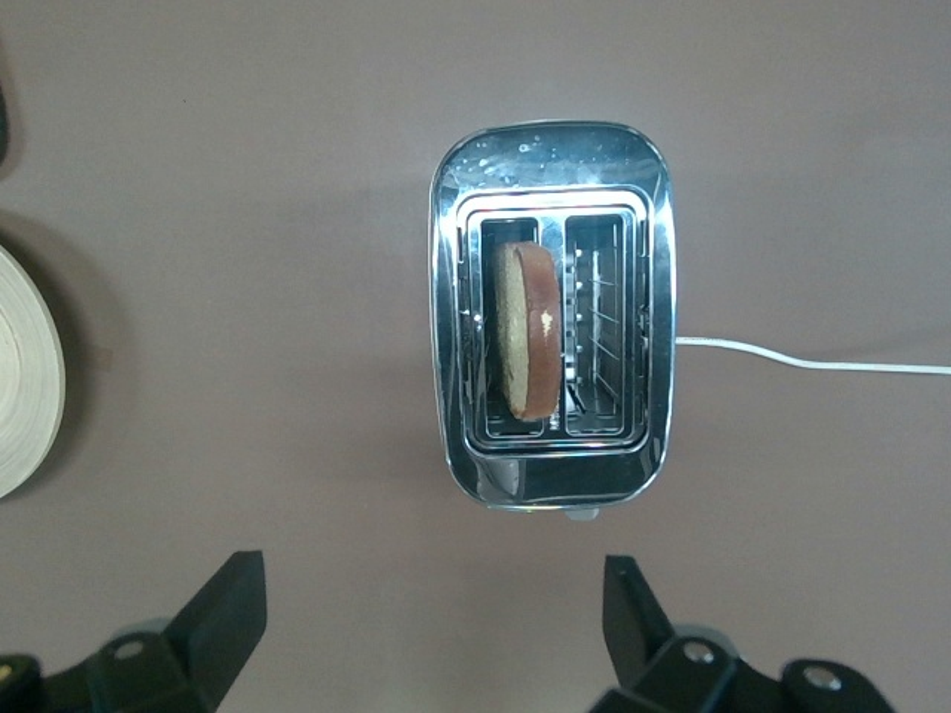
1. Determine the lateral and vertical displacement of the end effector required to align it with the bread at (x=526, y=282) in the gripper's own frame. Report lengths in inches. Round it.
right 1; up 3
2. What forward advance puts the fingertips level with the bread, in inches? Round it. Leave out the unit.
6
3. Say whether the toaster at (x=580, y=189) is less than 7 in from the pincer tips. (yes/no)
no
